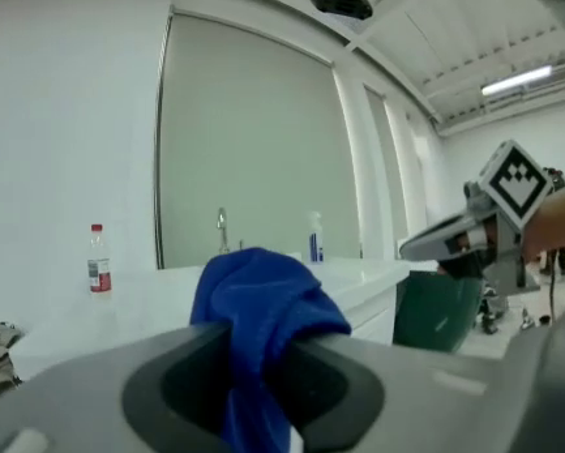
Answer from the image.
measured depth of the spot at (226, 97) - 39.9 inches
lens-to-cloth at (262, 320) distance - 3.4 inches
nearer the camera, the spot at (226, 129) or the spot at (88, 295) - the spot at (88, 295)
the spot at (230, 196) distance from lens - 39.6 inches
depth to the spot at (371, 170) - 63.0 inches
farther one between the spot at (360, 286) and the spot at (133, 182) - the spot at (133, 182)
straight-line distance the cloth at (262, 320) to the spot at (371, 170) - 69.5 inches
